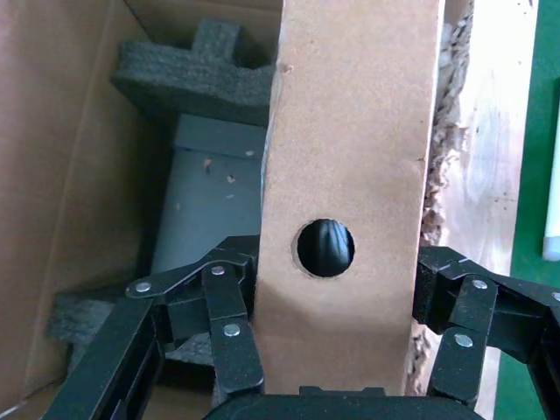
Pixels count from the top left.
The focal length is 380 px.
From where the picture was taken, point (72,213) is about 36 cm away.
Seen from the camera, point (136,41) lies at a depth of 38 cm.
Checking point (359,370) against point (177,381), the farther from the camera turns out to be point (177,381).
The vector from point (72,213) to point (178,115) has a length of 15 cm.
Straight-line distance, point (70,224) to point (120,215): 7 cm.
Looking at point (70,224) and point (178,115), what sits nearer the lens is point (70,224).
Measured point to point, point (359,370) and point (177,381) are 35 cm apart.
